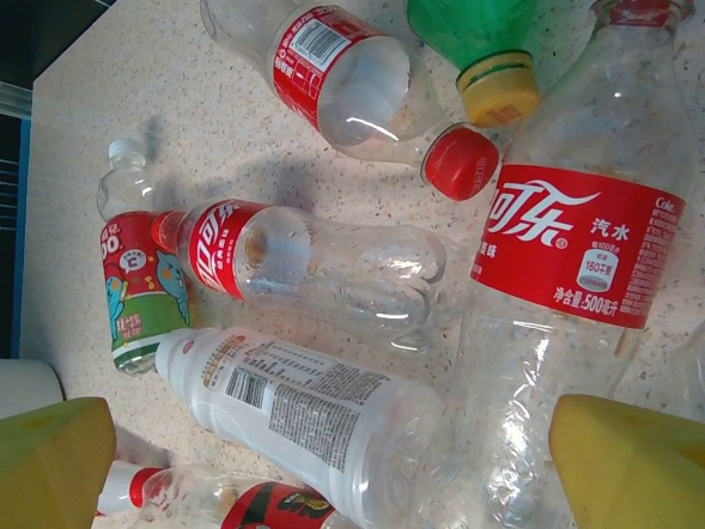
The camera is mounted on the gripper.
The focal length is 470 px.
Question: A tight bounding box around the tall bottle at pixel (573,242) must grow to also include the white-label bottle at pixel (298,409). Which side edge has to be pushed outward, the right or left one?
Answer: left

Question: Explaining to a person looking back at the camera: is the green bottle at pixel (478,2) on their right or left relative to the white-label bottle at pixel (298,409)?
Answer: left

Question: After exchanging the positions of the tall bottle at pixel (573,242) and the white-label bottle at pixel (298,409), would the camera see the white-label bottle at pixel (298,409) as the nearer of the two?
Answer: yes

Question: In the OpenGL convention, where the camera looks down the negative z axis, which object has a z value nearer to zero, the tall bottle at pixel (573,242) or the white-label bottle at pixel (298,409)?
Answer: the tall bottle

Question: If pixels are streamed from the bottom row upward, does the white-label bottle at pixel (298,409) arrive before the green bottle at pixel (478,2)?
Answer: yes

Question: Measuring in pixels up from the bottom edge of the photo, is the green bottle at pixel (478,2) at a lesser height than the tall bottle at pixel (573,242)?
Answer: no

